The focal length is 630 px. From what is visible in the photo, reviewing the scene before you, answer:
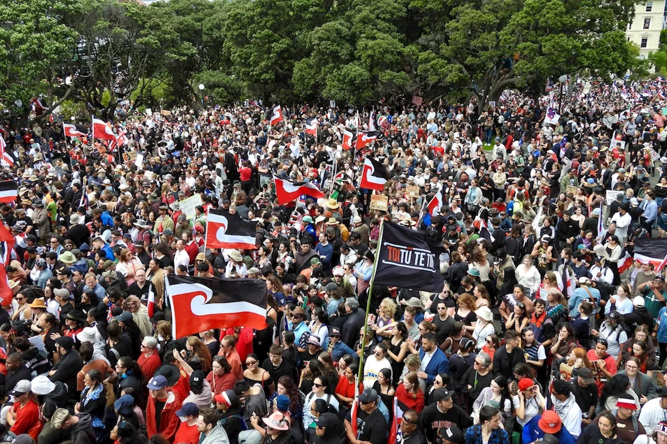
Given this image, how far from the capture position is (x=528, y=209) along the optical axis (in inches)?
493

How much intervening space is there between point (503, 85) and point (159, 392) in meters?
26.0

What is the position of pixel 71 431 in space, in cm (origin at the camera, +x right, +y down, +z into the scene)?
(-256, 205, 617)

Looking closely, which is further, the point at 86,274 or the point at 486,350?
the point at 86,274

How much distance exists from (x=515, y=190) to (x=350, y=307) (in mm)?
7242

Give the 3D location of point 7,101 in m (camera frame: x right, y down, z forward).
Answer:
(-13.99, -5.19, 27.11)

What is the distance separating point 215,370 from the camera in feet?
22.4

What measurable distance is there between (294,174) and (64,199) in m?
5.62

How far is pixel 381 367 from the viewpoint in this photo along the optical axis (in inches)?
272

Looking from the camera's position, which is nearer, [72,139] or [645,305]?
[645,305]

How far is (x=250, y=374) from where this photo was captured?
6969 mm

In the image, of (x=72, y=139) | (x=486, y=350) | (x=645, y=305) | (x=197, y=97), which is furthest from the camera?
(x=197, y=97)

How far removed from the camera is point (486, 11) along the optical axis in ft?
92.6

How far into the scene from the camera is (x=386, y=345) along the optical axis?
7.07 metres

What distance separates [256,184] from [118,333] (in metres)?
10.9

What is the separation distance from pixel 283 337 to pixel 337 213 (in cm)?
569

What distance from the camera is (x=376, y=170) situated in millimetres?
13617

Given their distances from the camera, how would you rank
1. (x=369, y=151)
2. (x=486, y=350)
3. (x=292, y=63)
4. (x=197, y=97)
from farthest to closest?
(x=197, y=97) → (x=292, y=63) → (x=369, y=151) → (x=486, y=350)

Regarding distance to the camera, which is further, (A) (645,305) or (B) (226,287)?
(A) (645,305)

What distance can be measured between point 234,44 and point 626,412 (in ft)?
111

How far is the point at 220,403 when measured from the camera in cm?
641

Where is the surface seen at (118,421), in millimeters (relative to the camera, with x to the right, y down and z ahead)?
(-2172, 2017, 6383)

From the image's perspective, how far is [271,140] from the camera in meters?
22.0
